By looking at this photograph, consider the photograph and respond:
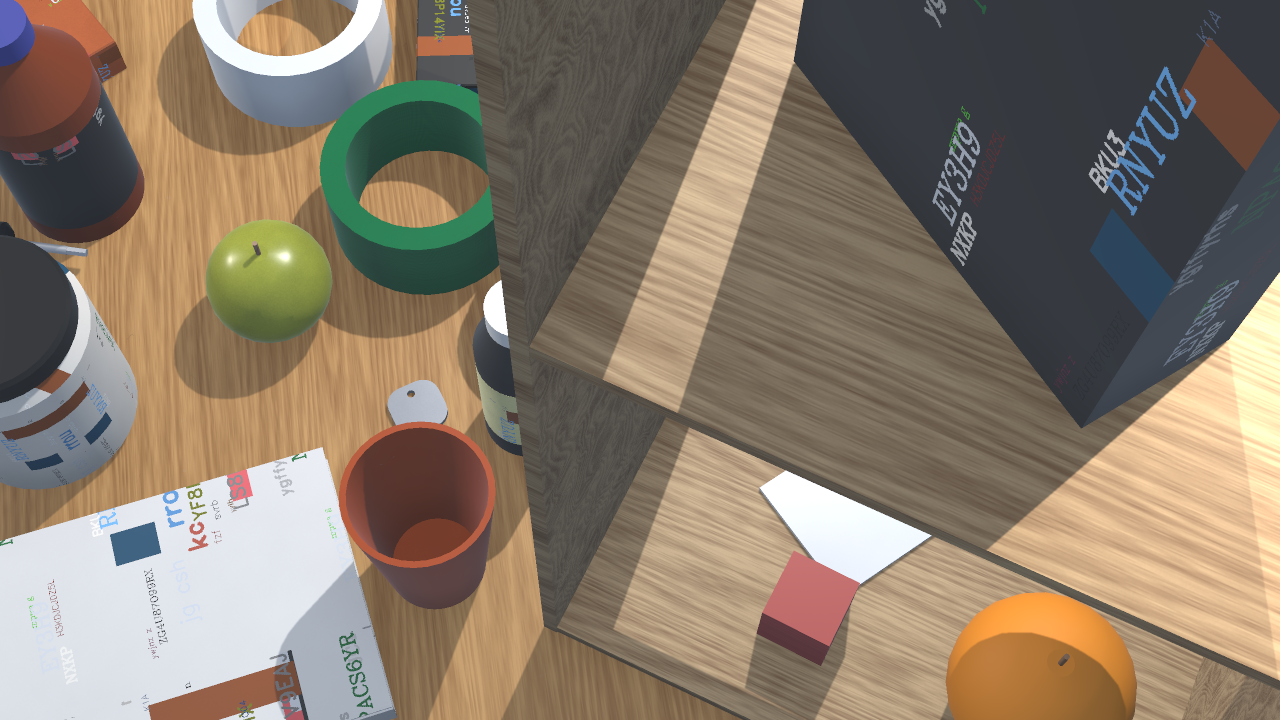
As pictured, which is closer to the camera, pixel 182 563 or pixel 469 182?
pixel 182 563

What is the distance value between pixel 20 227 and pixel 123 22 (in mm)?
139

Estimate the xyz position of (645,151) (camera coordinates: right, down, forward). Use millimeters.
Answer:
(2, -69, 557)

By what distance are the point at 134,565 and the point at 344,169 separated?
0.222 metres

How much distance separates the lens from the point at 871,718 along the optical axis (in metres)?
0.784

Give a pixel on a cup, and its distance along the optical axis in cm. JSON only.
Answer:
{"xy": [421, 510], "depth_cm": 81.6}

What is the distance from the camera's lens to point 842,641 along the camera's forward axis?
79.9cm

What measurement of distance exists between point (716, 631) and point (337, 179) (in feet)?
0.971

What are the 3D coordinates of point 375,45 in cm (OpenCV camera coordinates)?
(-14.3, -16.9, 91.0)

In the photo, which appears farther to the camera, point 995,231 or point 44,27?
point 44,27

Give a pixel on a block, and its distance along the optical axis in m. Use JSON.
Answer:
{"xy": [807, 608], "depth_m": 0.771}

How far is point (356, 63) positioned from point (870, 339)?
46.1 cm

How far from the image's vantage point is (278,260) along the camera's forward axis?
82.6 cm

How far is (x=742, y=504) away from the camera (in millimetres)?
828

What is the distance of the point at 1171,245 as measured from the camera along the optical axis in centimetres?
42.3

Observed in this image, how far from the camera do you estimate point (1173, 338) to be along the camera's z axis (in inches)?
19.02

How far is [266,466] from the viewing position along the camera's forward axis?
0.822 meters

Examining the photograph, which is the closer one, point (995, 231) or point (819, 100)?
point (995, 231)

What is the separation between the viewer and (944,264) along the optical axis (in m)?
0.540
